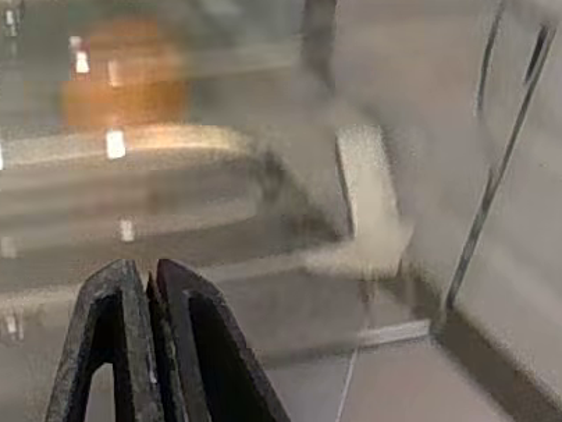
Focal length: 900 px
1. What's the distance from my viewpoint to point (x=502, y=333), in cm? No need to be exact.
42 cm
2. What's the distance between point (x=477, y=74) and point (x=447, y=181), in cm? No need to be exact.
5 cm
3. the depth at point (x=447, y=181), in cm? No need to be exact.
43 cm
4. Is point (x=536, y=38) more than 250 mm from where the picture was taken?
Yep
